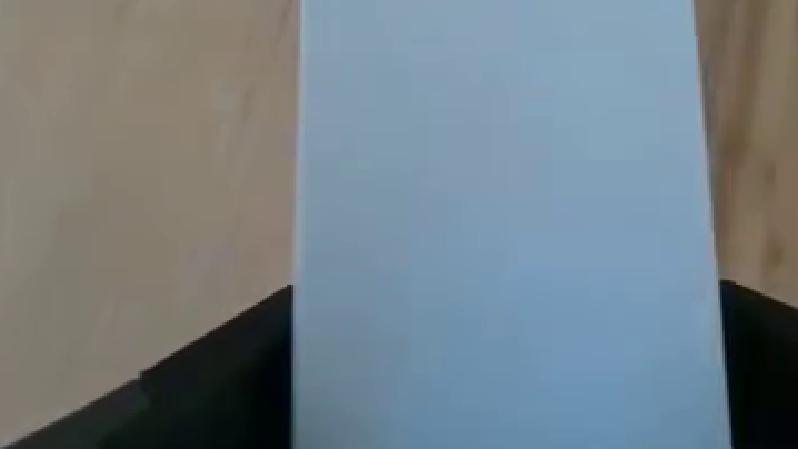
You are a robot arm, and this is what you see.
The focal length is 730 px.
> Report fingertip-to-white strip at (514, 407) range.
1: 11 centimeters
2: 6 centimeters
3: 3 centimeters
3
